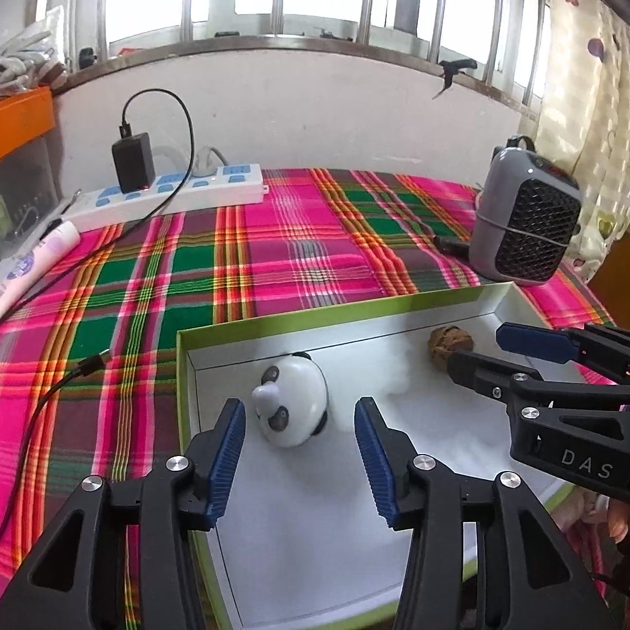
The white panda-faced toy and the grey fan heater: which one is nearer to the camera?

white panda-faced toy

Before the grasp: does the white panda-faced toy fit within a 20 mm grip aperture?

no

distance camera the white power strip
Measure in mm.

282

